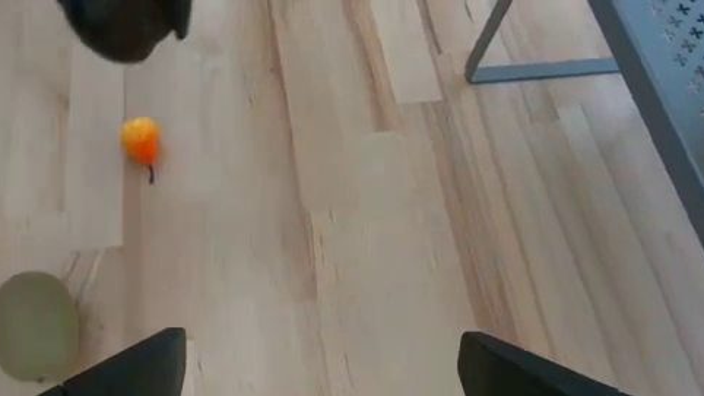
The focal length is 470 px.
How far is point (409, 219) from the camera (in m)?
0.368
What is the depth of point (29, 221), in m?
0.362
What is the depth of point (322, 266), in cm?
35.3
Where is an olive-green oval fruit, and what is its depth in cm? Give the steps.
Location: (35, 319)
Edge pixels: (35, 272), (35, 380)
Apparent size = 380 − 272 = 108 px
Real size ≈ 6.9 cm
Distance from the camera = focal length × real size ÷ apparent size = 470 × 6.9 ÷ 108 = 30.0 cm
